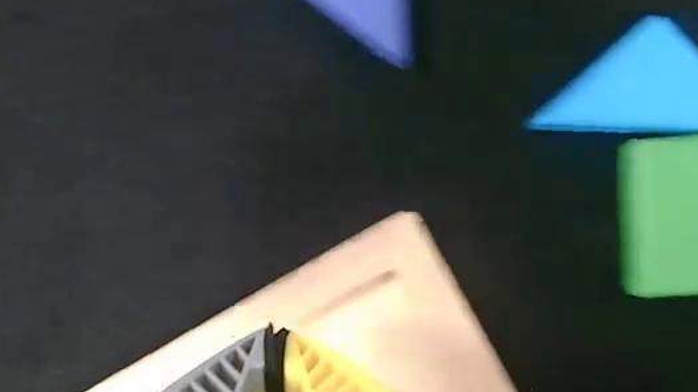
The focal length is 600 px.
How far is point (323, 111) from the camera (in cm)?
14.8
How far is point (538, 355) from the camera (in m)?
0.144
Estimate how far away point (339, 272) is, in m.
0.145
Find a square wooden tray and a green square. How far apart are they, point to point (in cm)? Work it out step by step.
Square wooden tray: pixel (382, 299), depth ≈ 14.5 cm
Green square: pixel (680, 183), depth ≈ 13.2 cm
Difference across the image ≈ 6.8 cm
Depth difference = 14.5 − 13.2 = 1.3 cm
Total distance = √(difference across the image² + depth difference²) = √(6.8² + 1.3²) = 6.9 cm
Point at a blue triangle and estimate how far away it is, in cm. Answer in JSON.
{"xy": [653, 84], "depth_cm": 13.3}
